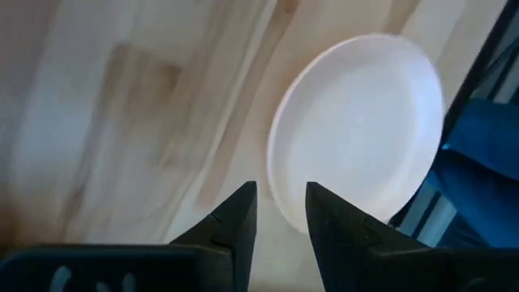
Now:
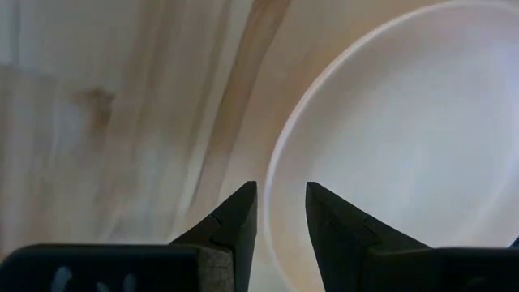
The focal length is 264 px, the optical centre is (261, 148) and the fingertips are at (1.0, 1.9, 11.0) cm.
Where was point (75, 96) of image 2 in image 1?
[158, 69]
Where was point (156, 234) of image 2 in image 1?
[193, 169]
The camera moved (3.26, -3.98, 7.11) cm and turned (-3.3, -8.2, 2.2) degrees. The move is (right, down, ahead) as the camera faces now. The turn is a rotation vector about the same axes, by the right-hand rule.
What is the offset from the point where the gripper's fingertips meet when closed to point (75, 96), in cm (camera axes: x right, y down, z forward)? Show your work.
Same point in image 1: (158, 69)
Lens distortion: small
Without the rotation = (158, 69) rotated by (3.3, 8.2, -2.2) degrees = (195, 59)
Shift in x = 195 − 75 = 120 px
Pixels from centre = 195 − 261 = -66 px
Depth = (focal length × move right − pixels from centre × move ahead) / shift = (264 × 3.26 − (-66) × 7.11) / 120 = (860.64 − (-469.26)) / 120 = 1329.9 / 120 = 11.1 cm
Right of the camera = (x − centre x) × depth / focal length = (75 − 261) × 11.1 / 264 = -7.8 cm
Down from the camera = (y − centre y) × depth / focal length = (96 − 148) × 11.1 / 264 = -2.2 cm
From the fingertips = (right, down, depth) − fingertips = (-7.8, -2.2, 11.1) − (1.0, 1.9, 11.0) = (-8.8, -4.1, 0.1) cm
Would closing now pinch that exact spot? no
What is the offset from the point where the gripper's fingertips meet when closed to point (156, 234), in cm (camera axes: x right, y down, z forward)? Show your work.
Same point in image 1: (193, 169)
Lens distortion: small
Without the rotation = (193, 169) rotated by (3.3, 8.2, -2.2) degrees = (233, 155)
Shift in y = 155 − 234 = -79 px
Pixels from centre = 155 − 148 = 7 px
Depth = (focal length × move down − pixels from centre × move ahead) / shift = (264 × (-3.98) − 7 × 7.11) / (-79) = (-1050.72 − 49.77) / (-79) = -1100.49 / (-79) = 13.9 cm
Right of the camera = (x − centre x) × depth / focal length = (156 − 261) × 13.9 / 264 = -5.5 cm
Down from the camera = (y − centre y) × depth / focal length = (234 − 148) × 13.9 / 264 = 4.5 cm
From the fingertips = (right, down, depth) − fingertips = (-5.5, 4.5, 13.9) − (1.0, 1.9, 11.0) = (-6.5, 2.6, 2.9) cm
Would closing now pinch that exact spot? no
